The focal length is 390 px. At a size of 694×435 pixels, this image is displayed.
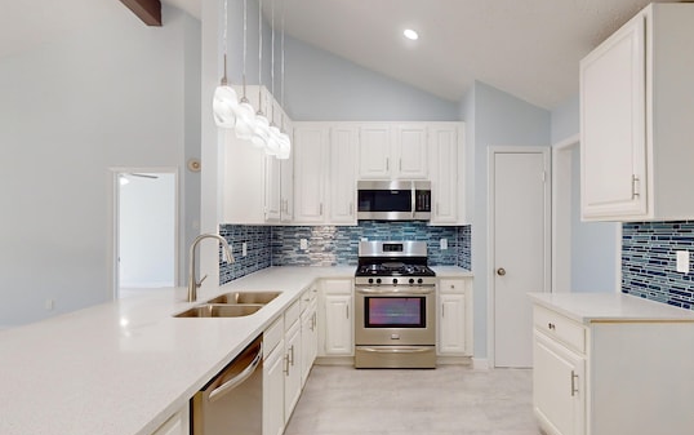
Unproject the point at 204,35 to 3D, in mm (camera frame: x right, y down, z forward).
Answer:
(-1019, -1309, 2893)

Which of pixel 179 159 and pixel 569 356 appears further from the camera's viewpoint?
pixel 179 159

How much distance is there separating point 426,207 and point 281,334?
221 cm

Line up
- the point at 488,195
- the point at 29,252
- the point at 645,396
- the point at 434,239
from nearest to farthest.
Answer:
the point at 645,396, the point at 488,195, the point at 434,239, the point at 29,252

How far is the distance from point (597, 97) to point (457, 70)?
1.68 meters

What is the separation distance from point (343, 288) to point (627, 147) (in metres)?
2.58

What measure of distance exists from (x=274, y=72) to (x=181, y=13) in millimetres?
1621

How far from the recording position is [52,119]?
509 cm

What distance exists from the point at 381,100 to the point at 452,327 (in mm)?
2526

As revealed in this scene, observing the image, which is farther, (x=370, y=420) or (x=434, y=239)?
(x=434, y=239)

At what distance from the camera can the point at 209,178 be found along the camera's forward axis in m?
2.85

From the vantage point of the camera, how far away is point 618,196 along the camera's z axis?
1.91 meters

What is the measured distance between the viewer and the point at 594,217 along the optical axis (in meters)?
2.12

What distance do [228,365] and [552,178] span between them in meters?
3.28

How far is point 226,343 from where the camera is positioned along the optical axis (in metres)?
1.45

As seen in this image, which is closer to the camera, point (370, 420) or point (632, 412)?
point (632, 412)

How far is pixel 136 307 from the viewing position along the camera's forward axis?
2083mm

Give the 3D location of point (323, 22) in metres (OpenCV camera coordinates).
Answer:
(-0.21, -1.83, 3.69)

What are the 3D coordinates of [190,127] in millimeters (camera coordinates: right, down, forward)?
(-1926, -1112, 4951)

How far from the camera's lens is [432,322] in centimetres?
361

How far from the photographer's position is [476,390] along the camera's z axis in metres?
3.10

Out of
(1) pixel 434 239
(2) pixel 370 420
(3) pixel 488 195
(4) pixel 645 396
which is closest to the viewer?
(4) pixel 645 396

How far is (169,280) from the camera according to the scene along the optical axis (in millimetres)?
7513
